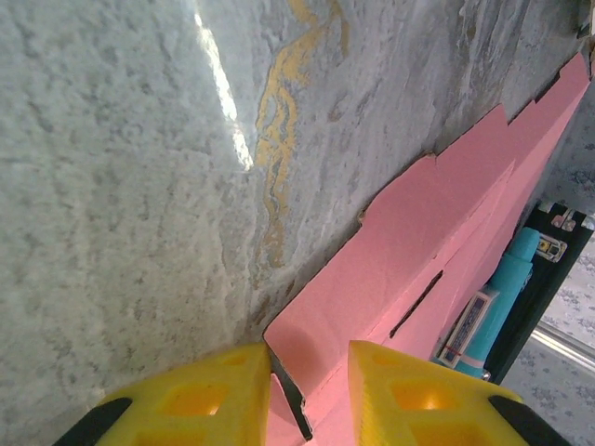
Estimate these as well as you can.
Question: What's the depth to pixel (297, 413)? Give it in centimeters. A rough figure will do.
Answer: 10

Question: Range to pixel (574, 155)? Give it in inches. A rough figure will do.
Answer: 22

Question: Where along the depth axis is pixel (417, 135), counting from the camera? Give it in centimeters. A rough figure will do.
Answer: 11

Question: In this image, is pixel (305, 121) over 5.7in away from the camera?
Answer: No.

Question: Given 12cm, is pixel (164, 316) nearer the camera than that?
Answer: Yes.

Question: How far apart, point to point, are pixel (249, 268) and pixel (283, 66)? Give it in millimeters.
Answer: 41

